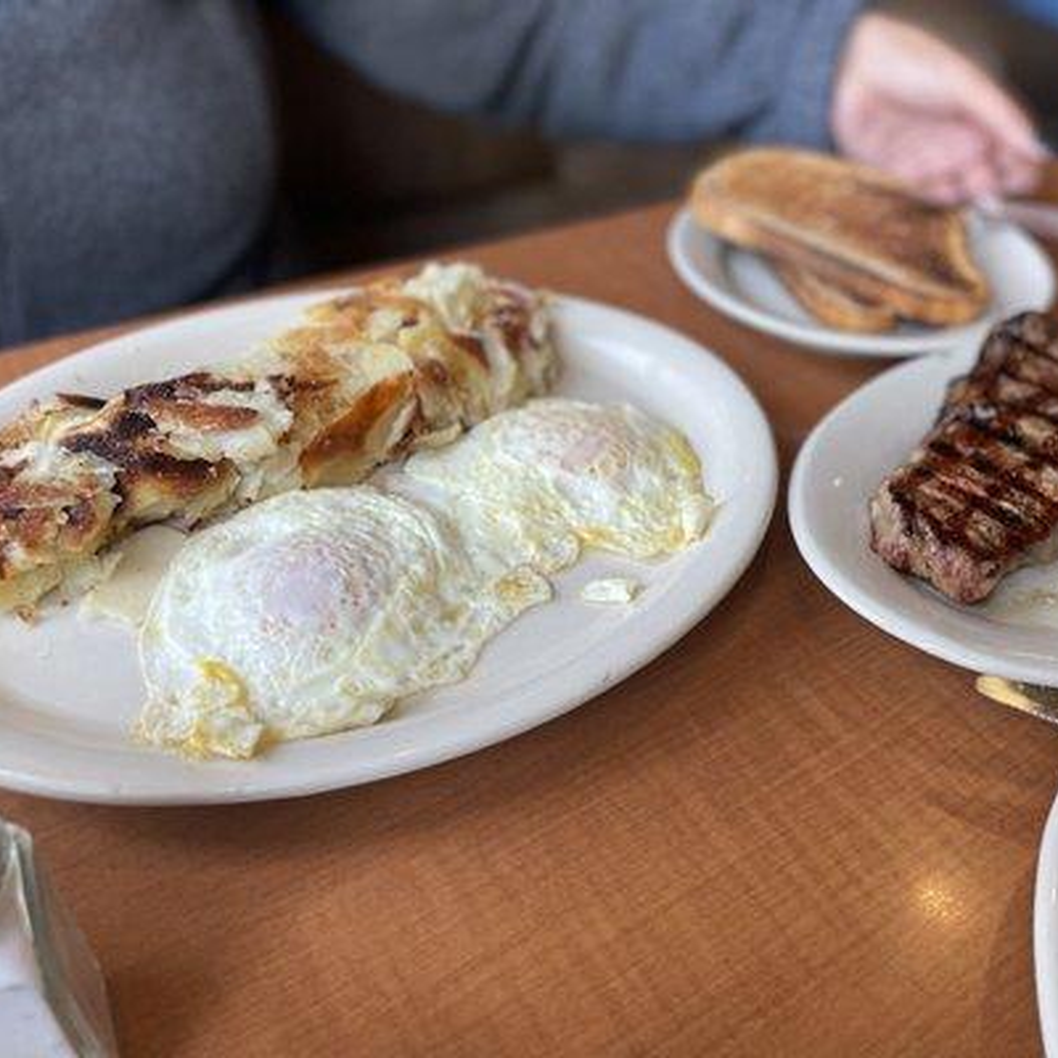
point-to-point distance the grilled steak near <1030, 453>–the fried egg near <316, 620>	24 cm
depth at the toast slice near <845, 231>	71 cm
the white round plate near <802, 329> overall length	16 cm
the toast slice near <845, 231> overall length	13 cm
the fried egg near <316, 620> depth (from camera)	49 cm
